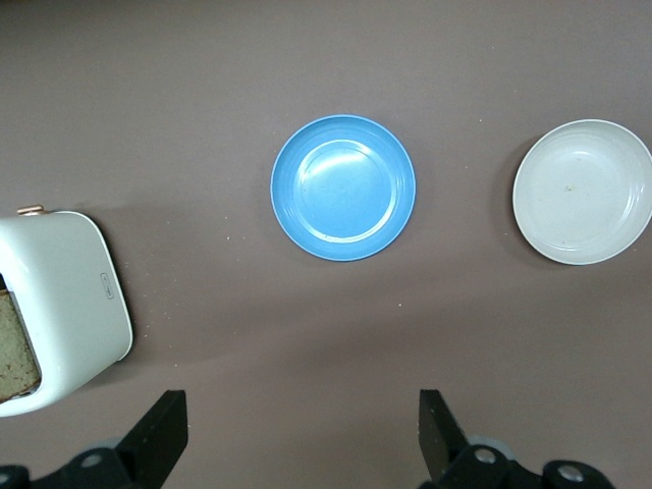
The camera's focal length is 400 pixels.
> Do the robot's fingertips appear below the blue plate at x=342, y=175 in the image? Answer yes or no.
Yes.
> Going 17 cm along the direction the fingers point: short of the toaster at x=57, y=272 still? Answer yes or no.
Yes.
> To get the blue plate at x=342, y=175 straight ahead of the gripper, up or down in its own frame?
It's up in the gripper's frame.
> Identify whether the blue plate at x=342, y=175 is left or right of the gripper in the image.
Hmm, right.
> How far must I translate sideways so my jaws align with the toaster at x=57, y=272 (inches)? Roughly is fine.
Close to 12 in to the left.
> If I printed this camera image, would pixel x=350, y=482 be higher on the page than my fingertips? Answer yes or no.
No.
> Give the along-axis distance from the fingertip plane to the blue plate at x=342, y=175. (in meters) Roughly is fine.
It's 0.41 m.
